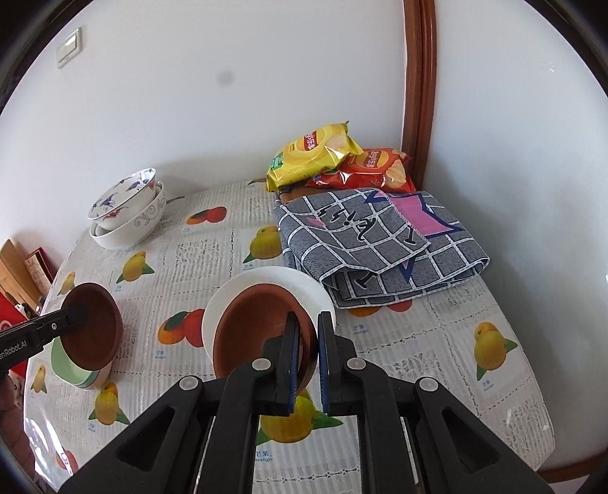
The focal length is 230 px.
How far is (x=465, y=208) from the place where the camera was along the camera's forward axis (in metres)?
0.42

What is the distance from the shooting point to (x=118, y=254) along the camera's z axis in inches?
14.40

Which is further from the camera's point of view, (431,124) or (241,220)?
(431,124)

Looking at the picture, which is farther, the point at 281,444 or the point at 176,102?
the point at 176,102

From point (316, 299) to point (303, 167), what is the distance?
0.850 ft

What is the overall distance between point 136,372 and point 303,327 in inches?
10.32

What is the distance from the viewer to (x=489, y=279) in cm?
38.5

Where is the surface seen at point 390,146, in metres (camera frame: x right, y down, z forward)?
(0.216, -0.298, 0.539)

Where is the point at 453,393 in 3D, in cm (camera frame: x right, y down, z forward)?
(15.2, 14.0, 18.1)

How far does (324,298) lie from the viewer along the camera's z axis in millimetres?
213

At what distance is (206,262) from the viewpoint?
1.093ft

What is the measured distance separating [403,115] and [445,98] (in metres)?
0.13

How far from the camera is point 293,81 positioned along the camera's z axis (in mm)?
389

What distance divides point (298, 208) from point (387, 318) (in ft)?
0.64

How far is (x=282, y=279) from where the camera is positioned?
23.8 cm

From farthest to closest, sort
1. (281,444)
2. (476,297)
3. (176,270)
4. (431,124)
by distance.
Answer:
(431,124) → (176,270) → (476,297) → (281,444)

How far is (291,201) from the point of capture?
0.34m

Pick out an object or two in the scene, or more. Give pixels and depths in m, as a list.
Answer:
- folded checked cloth (380,243): 0.299 m
